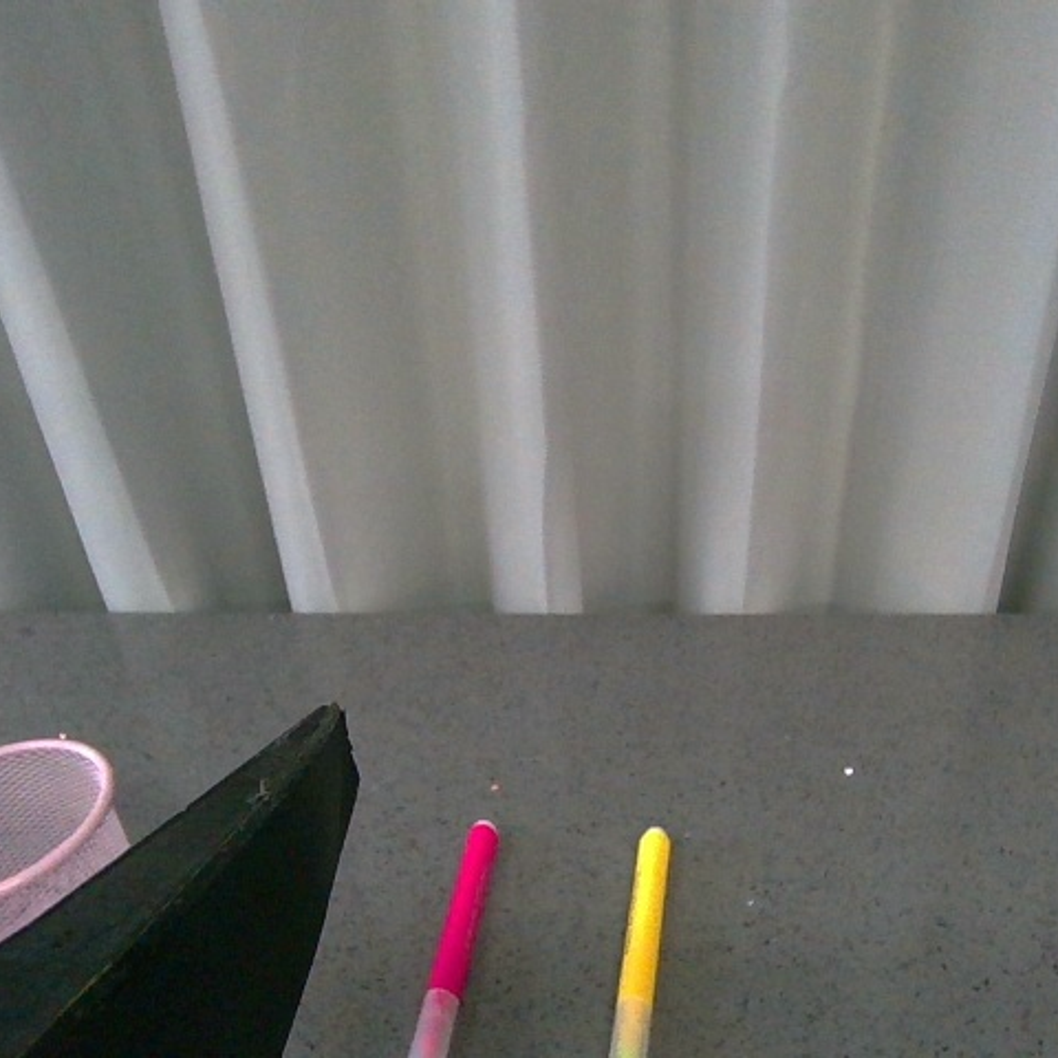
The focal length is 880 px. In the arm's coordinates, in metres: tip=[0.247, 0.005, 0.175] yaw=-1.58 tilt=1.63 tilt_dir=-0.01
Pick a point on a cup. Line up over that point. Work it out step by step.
Cup: at (9, 838)
Where the gripper would land: below the picture
Offset right in the picture: about -0.280 m
Offset up in the picture: about 0.193 m
Picture right, in the arm's axes = (cos(yaw), sin(yaw)) = (cos(-1.58), sin(-1.58)) = (-0.009, -1.000)
Picture up, in the arm's axes = (-sin(yaw), cos(yaw)) = (1.000, -0.009)
Move = offset right * picture right + offset up * picture up = -0.280 * (-0.009, -1.000) + 0.193 * (1.000, -0.009) = (0.196, 0.278) m
New position = tip + move = (0.247, 0.005) + (0.196, 0.278) = (0.443, 0.283) m
Distance to move = sqrt(0.196^2 + 0.278^2) = 0.340 m
Lined up before moving (within 0.02 m)? 0.340 >= 0.02, so no
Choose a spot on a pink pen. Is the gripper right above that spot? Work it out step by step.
Pink pen: at (455, 937)
Where the gripper would land: below the picture
Offset right in the picture: about -0.095 m
Offset up in the picture: about 0.192 m
Picture right, in the arm's axes = (cos(yaw), sin(yaw)) = (cos(-1.58), sin(-1.58)) = (-0.009, -1.000)
Picture up, in the arm's axes = (-sin(yaw), cos(yaw)) = (1.000, -0.009)
Move = offset right * picture right + offset up * picture up = -0.095 * (-0.009, -1.000) + 0.192 * (1.000, -0.009) = (0.193, 0.093) m
New position = tip + move = (0.247, 0.005) + (0.193, 0.093) = (0.440, 0.098) m
Distance to move = sqrt(0.193^2 + 0.093^2) = 0.214 m
Lined up (within 0.02 m)? 0.214 >= 0.02, so no
